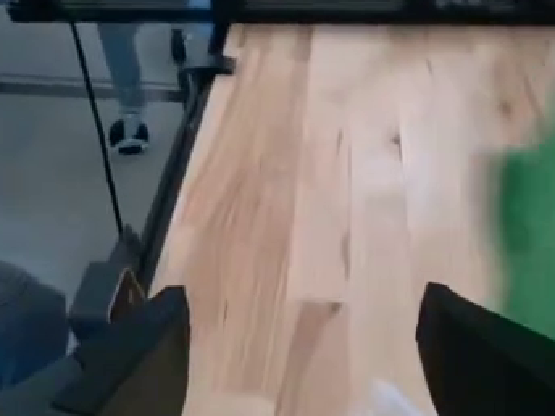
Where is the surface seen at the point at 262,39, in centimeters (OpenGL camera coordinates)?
(-1.9, 19.4, -60.9)

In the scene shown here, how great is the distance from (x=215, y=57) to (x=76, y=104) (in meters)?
1.452

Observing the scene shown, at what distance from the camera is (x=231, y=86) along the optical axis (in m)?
0.545

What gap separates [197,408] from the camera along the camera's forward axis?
1.004ft

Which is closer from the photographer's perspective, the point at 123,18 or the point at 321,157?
the point at 321,157

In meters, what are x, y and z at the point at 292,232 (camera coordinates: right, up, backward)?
(0.011, -0.019, -0.405)

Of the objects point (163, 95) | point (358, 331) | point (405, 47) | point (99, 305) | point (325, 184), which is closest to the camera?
point (99, 305)

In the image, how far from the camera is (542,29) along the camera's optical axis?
61.1 cm

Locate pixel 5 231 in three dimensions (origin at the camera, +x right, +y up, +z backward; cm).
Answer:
(-76.6, -6.6, -143.7)

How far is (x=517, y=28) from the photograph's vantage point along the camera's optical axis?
615mm

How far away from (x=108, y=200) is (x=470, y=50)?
117.0cm

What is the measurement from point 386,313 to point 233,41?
388 millimetres

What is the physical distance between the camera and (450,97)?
523 mm

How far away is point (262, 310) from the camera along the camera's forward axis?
0.356m

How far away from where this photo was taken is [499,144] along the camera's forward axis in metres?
0.472

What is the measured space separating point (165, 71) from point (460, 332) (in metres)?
1.875

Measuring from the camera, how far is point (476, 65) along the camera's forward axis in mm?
560

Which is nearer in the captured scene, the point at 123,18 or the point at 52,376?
the point at 52,376

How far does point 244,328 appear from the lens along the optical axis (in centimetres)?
34.6

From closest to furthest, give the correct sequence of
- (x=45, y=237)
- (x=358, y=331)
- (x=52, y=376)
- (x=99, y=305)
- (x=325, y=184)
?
(x=52, y=376), (x=99, y=305), (x=358, y=331), (x=325, y=184), (x=45, y=237)

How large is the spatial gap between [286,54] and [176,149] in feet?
0.617

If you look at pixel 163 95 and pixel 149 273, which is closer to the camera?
pixel 149 273

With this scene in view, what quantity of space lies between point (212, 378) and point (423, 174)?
246 millimetres
